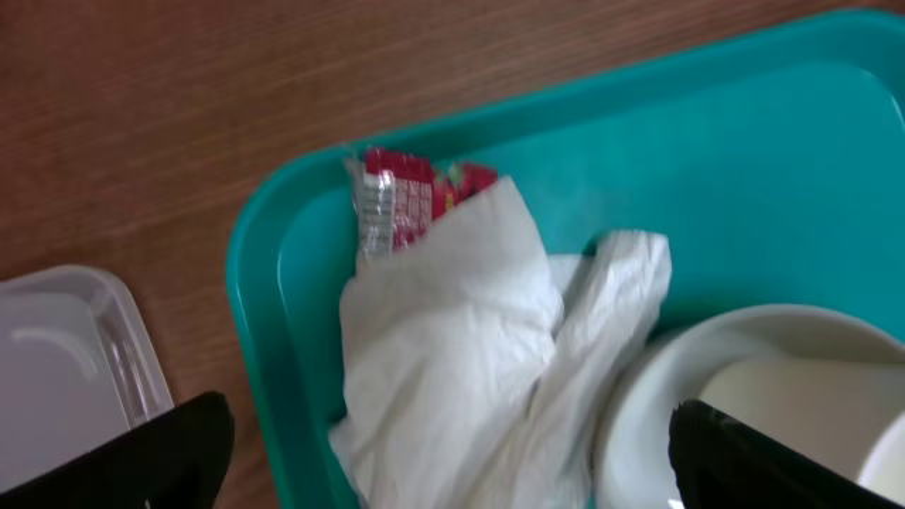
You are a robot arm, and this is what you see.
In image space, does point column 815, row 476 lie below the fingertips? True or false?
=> True.
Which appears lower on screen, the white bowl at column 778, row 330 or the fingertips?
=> The fingertips.
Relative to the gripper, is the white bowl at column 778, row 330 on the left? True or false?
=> False.
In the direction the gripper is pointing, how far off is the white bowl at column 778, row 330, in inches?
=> 2.3 in.
